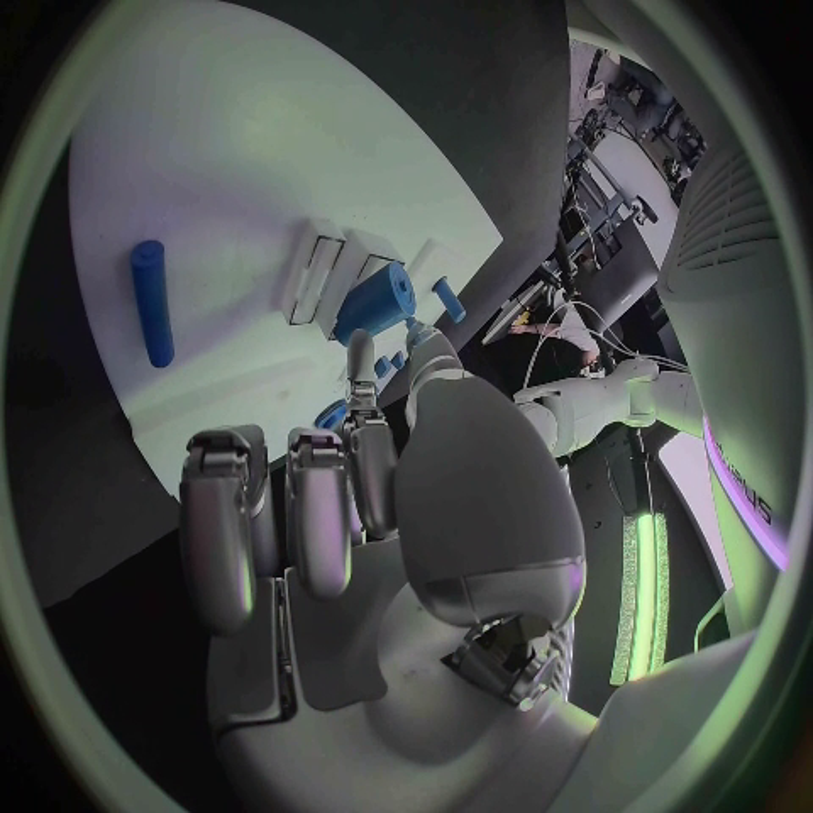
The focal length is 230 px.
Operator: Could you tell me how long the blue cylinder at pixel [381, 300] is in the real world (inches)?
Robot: 2.3
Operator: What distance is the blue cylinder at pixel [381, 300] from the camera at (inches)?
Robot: 5.5
